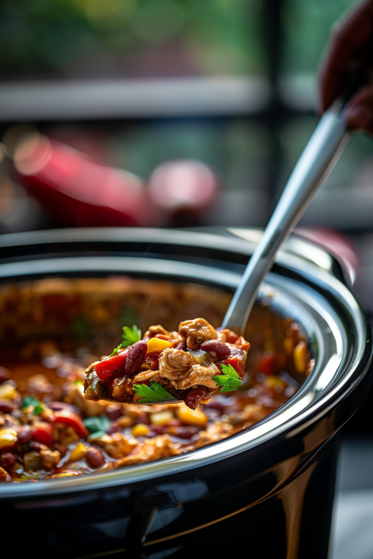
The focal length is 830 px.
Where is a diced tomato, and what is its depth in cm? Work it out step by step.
Location: (71, 421)
Opposite edges: (54, 411), (88, 434)
Size in the image = √((88 − 54)² + (434 − 411)²) = 41 px
Real size ≈ 2.3 cm
Depth = focal length × real size / size in the image = 830 × 2.3 / 41 = 46.6 cm
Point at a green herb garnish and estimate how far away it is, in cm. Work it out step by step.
Location: (153, 393)
Opposite edges: (135, 390), (176, 398)
Size in the image = √((176 − 135)² + (398 − 390)²) = 42 px
Real size ≈ 2.0 cm
Depth = focal length × real size / size in the image = 830 × 2.0 / 42 = 39.5 cm
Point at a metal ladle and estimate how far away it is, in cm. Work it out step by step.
Location: (293, 203)
Opposite edges: (228, 326), (360, 69)
Size in the image = √((360 − 228)² + (326 − 69)²) = 289 px
Real size ≈ 17.0 cm
Depth = focal length × real size / size in the image = 830 × 17.0 / 289 = 48.8 cm
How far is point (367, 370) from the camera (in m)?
0.382
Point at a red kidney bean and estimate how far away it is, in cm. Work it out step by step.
Location: (135, 357)
Opposite edges: (126, 375), (142, 340)
Size in the image = √((142 − 126)² + (375 − 340)²) = 38 px
Real size ≈ 1.9 cm
Depth = focal length × real size / size in the image = 830 × 1.9 / 38 = 41.5 cm
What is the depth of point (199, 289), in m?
0.531
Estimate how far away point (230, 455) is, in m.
0.340
